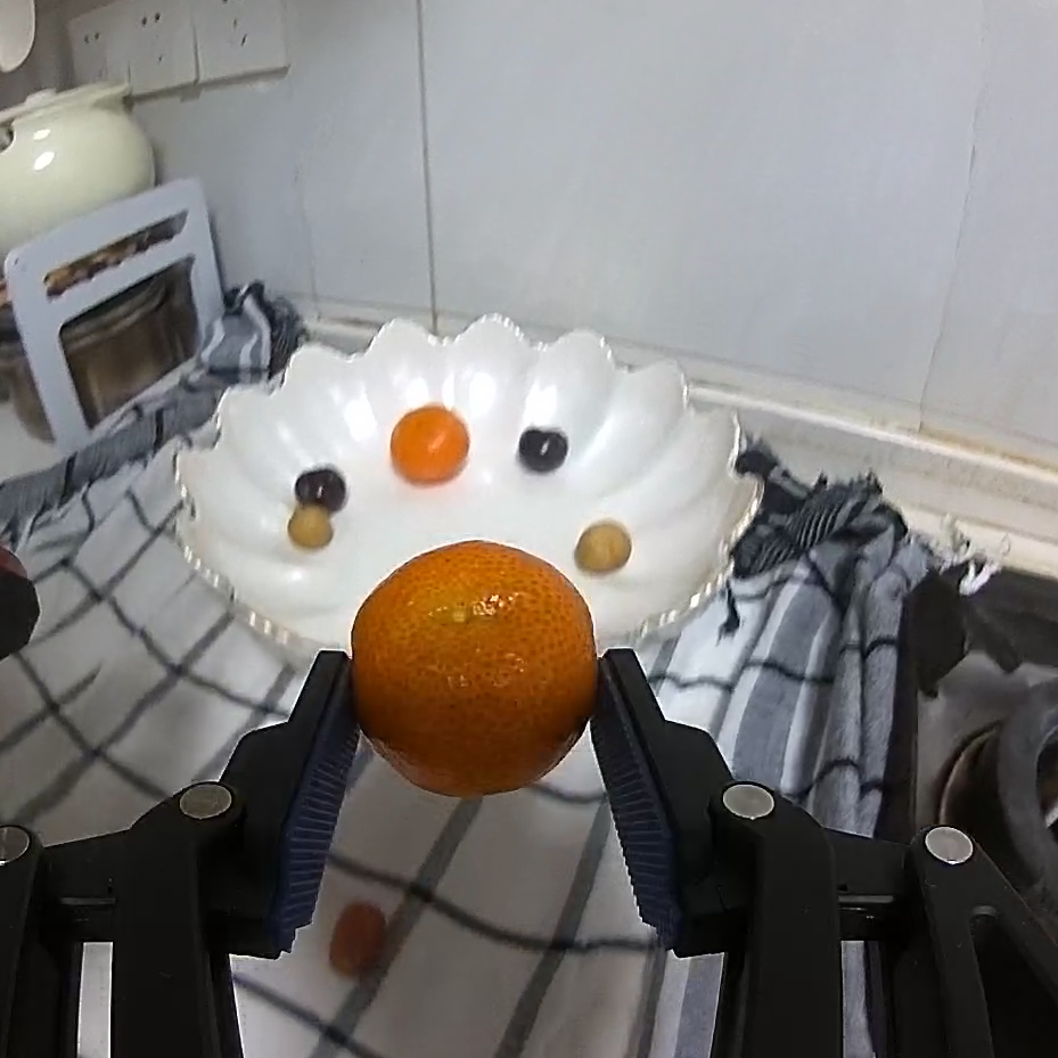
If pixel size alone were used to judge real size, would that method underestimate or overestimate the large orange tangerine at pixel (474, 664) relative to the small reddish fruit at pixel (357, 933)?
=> overestimate
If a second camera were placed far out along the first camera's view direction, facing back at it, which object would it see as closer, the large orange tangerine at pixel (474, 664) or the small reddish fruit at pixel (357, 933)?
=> the small reddish fruit
